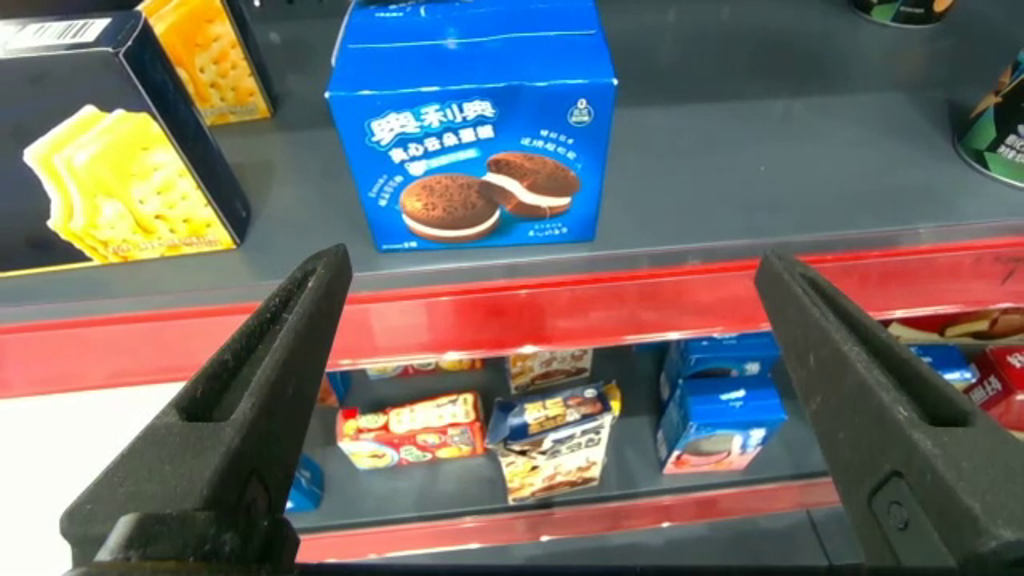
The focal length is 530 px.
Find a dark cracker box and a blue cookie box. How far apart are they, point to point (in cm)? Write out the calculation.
Dark cracker box: at (111, 160), depth ≈ 22.8 cm
Blue cookie box: at (472, 136), depth ≈ 22.2 cm
Offset across the image ≈ 16.0 cm
Depth offset = 22.8 - 22.2 = 0.6 cm
Straight-line distance = sqrt(offset across the image^2 + depth offset^2) = sqrt(16.0^2 + 0.6^2) = 16.0 cm
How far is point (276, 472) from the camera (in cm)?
8.6
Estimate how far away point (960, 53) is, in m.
0.375
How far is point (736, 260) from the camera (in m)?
0.269
